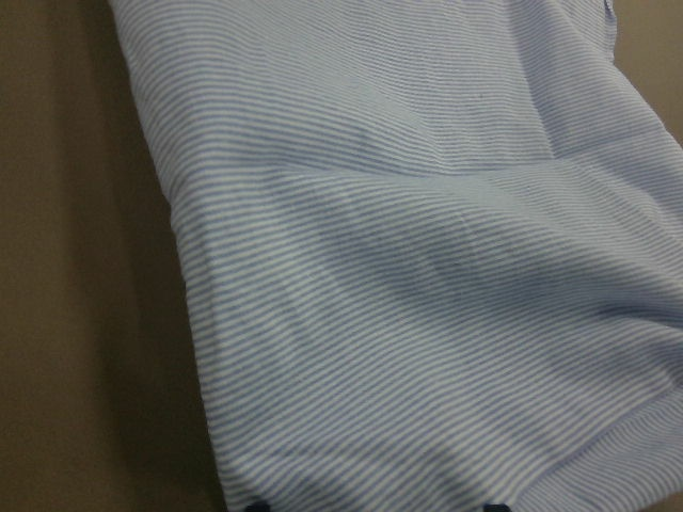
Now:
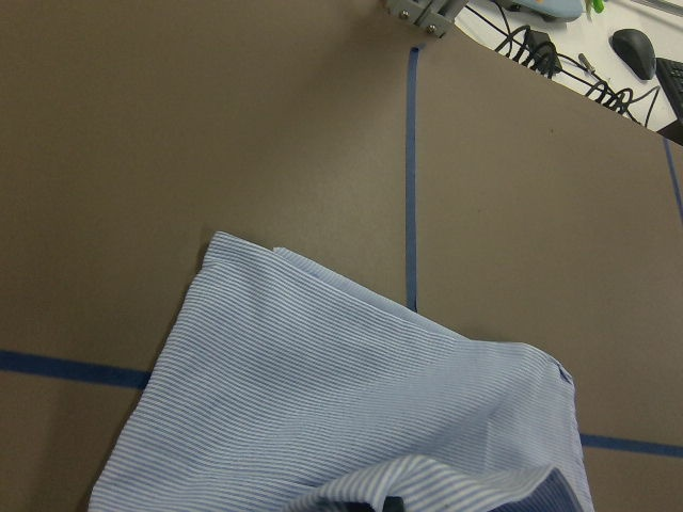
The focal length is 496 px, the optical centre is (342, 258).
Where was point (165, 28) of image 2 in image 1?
out of view
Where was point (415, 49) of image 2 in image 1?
out of view
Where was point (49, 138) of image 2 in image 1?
out of view
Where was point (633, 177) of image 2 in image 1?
out of view
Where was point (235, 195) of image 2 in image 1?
out of view
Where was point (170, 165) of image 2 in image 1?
out of view
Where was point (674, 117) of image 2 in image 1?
out of view
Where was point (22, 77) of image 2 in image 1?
out of view
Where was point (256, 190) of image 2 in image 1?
out of view
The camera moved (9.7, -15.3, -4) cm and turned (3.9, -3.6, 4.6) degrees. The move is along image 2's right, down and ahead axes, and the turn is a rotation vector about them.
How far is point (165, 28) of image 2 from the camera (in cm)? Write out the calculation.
Same point in image 1: out of view, so can't triangulate
Estimated depth ≈ 36.9 cm
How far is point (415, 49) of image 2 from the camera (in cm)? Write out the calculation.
Same point in image 1: out of view, so can't triangulate
Estimated depth ≈ 49.0 cm
